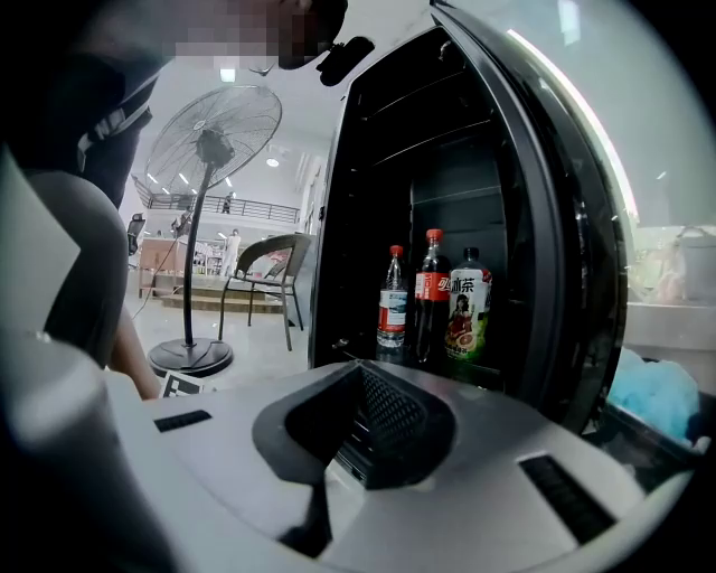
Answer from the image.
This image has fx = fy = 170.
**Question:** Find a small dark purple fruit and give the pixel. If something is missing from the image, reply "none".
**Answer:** none

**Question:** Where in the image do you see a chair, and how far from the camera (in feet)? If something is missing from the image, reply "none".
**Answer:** x=270, y=274, 4.3 ft

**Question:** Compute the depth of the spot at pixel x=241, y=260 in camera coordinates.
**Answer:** 2.7 ft

